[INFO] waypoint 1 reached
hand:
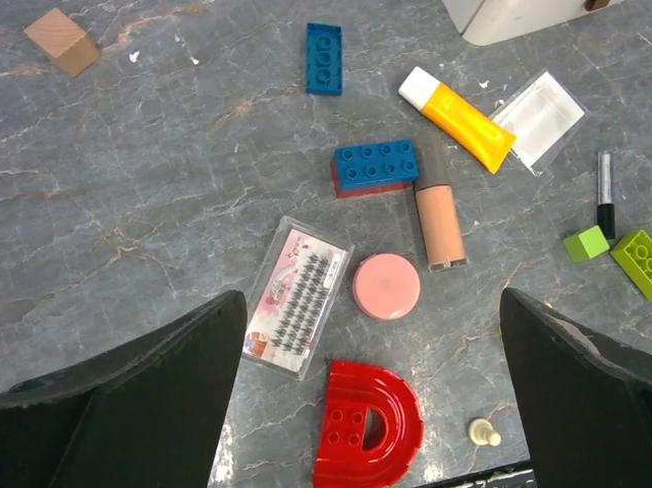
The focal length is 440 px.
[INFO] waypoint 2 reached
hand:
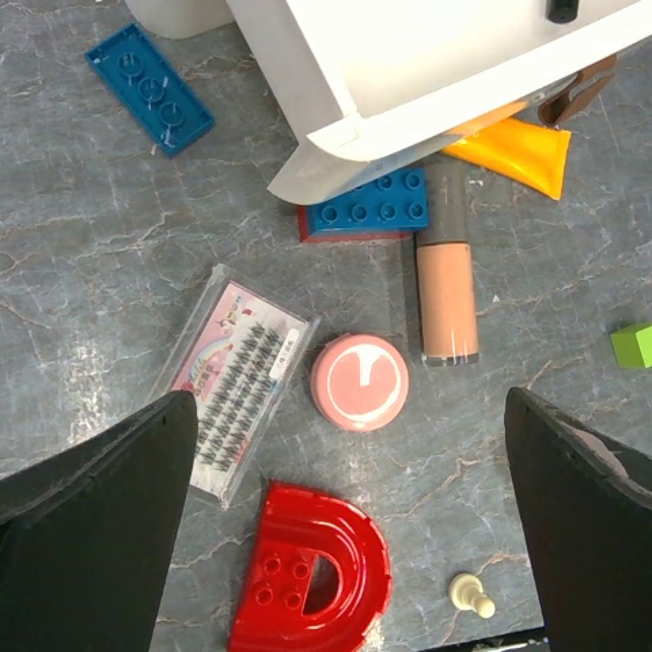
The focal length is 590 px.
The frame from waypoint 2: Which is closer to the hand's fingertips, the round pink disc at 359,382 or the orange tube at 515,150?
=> The round pink disc is the nearer one.
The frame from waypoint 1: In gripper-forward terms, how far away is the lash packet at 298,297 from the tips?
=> 11.5cm or so.
